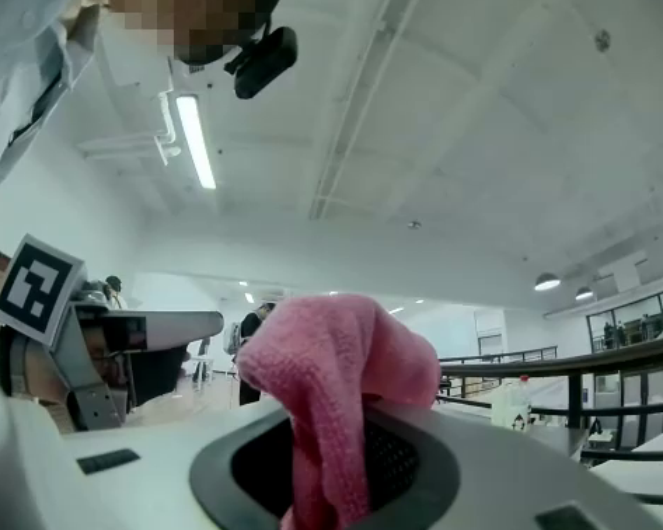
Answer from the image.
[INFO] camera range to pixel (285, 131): 228 centimetres
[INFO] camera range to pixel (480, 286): 411 centimetres
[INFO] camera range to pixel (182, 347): 16 centimetres
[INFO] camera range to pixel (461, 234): 410 centimetres
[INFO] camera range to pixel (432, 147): 248 centimetres
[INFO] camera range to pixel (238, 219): 340 centimetres
